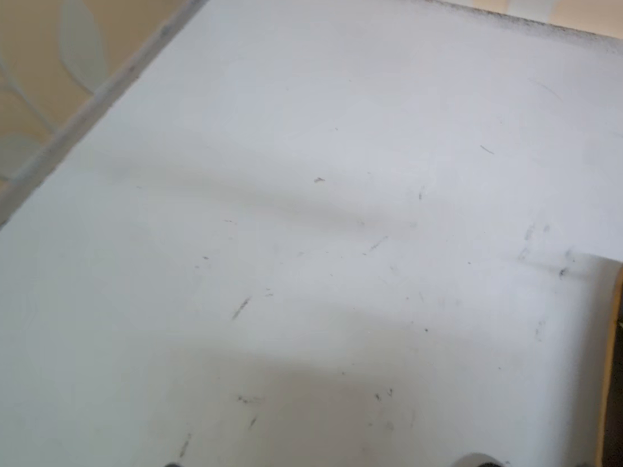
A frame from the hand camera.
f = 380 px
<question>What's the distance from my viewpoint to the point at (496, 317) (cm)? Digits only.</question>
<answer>18.6</answer>
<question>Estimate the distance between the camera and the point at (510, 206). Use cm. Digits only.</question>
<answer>22.8</answer>
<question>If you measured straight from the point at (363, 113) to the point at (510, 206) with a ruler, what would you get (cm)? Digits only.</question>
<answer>12.6</answer>
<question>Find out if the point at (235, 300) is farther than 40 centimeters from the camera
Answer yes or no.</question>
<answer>No</answer>
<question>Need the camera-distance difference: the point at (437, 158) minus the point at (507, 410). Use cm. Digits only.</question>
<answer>9.8</answer>
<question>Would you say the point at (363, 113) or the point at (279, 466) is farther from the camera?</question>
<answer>point at (363, 113)</answer>
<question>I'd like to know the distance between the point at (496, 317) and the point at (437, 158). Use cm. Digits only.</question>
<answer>11.6</answer>
